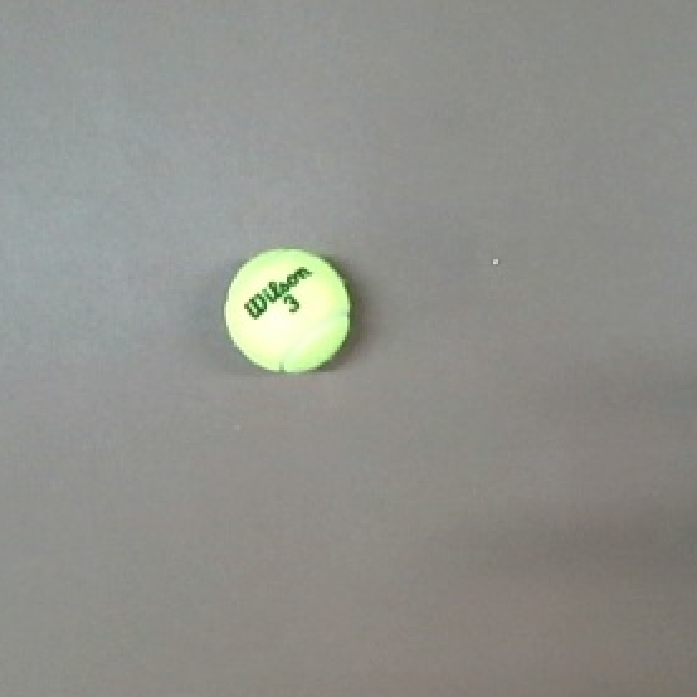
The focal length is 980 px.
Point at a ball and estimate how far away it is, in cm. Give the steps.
Location: (288, 310)
Endpoints: (225, 310), (348, 310)
Size in the image = 348 - 225 = 123 px
Real size ≈ 6.7 cm
Depth = focal length * real size / size in the image = 980 * 6.7 / 123 = 53.4 cm
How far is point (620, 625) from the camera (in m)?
0.62
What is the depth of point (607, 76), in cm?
55.6
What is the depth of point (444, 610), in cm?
61.8
